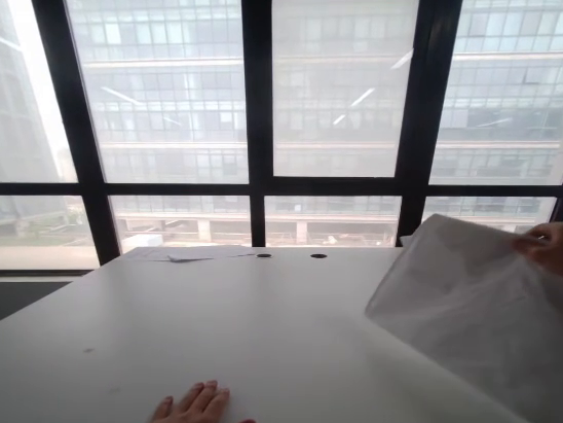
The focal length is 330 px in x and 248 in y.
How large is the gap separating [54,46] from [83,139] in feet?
1.569

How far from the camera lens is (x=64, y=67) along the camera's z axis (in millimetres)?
1686

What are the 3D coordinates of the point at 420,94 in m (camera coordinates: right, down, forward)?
(0.659, -0.709, 1.688)

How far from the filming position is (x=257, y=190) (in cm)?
175.8

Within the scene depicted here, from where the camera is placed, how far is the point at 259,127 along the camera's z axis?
5.427 ft

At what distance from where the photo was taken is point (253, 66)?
1.598 m

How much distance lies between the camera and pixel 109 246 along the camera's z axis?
1915 mm

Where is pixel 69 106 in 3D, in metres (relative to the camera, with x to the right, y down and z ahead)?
(-0.987, -0.627, 1.712)

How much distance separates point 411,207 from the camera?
1.771 metres

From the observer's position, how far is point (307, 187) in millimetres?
1736

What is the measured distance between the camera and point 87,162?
173.8 centimetres

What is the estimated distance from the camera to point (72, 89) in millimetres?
1700

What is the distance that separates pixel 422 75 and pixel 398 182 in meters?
0.629

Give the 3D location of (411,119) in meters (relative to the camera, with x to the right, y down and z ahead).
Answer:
(0.633, -0.570, 1.705)
